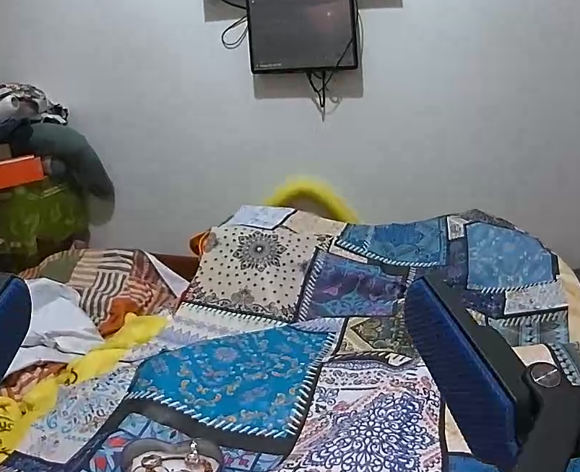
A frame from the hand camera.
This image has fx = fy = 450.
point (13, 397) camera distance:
0.71 m
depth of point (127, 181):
1.90 m
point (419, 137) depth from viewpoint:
1.61 m
